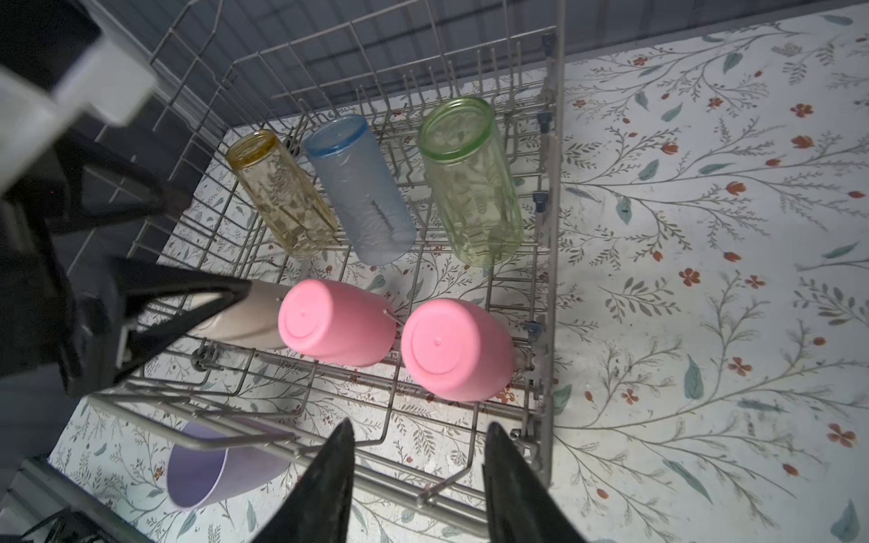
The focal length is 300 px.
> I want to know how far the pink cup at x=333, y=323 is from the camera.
roughly 0.249m
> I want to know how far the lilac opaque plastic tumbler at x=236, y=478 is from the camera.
roughly 0.288m
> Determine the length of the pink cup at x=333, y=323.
roughly 0.113m
